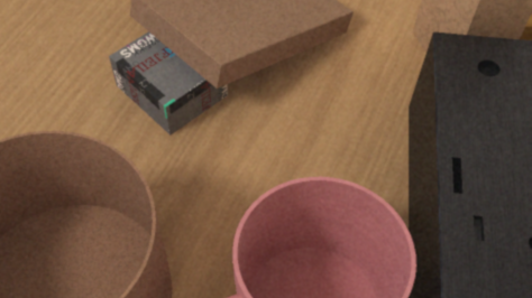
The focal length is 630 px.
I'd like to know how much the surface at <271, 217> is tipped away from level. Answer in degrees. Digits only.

88

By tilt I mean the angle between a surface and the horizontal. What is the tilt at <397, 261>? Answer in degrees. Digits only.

88

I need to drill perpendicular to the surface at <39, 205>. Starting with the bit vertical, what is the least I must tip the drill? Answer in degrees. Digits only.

89

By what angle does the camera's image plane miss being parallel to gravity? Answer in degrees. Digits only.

54

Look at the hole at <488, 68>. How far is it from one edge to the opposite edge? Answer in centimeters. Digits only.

1

